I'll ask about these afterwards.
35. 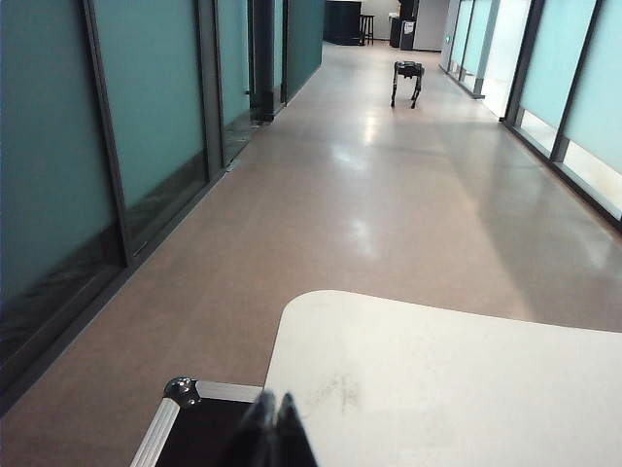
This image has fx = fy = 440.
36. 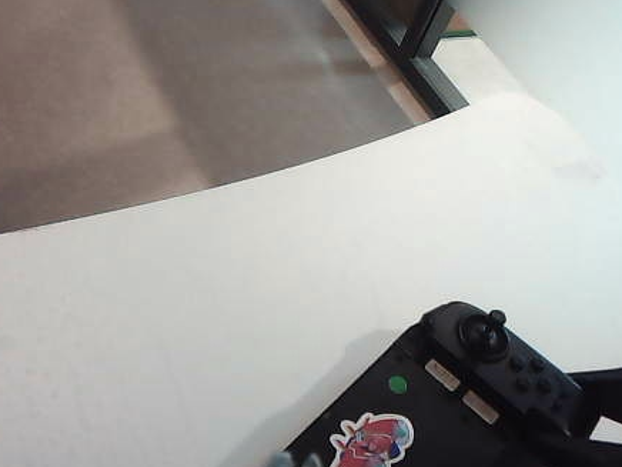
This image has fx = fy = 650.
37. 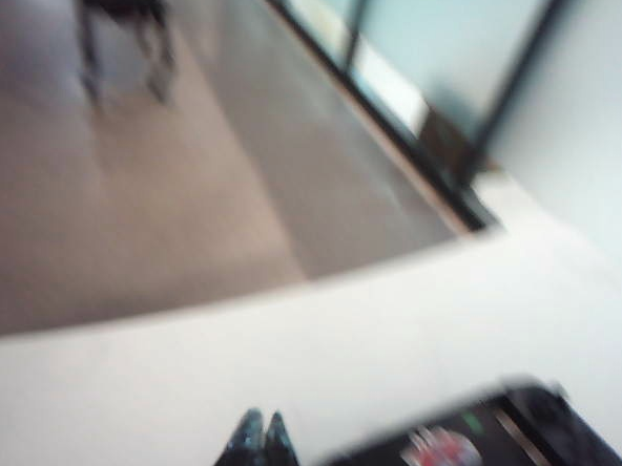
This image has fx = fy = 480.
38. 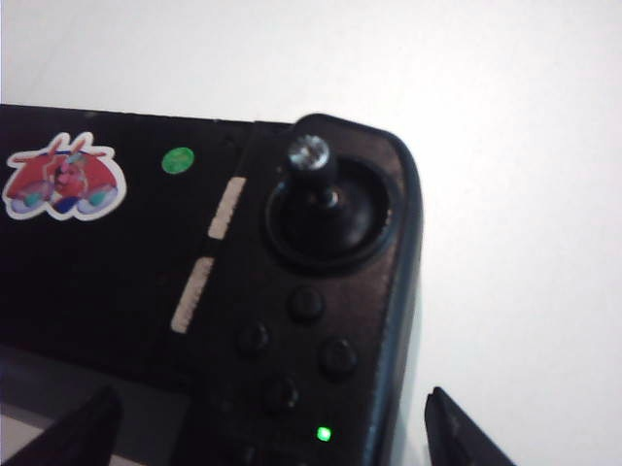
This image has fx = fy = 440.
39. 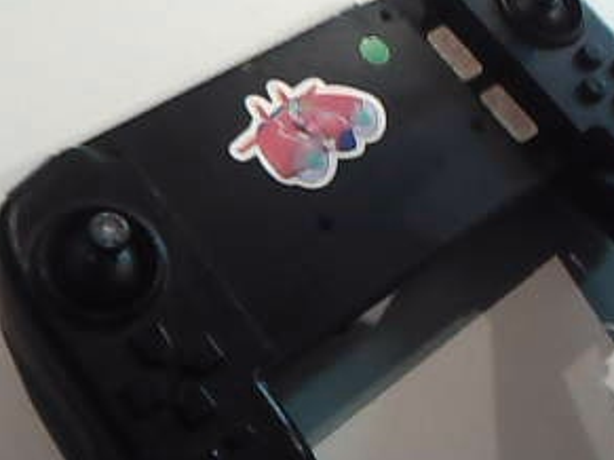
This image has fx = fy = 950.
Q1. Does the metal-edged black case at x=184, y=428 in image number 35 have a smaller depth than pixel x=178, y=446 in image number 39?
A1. no

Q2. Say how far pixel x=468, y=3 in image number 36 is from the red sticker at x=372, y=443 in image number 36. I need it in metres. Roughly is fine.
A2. 1.3 metres

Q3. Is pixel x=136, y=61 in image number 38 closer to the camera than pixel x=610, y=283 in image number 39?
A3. yes

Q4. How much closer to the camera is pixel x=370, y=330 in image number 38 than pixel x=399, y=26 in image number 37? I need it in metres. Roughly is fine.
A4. 1.8 metres

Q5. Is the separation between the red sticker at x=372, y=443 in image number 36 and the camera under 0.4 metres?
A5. yes

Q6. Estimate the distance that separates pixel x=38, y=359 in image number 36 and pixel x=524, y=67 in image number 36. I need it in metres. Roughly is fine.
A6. 1.2 metres

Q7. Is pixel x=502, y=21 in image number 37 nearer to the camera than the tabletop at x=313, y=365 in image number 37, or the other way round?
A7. the tabletop at x=313, y=365 in image number 37

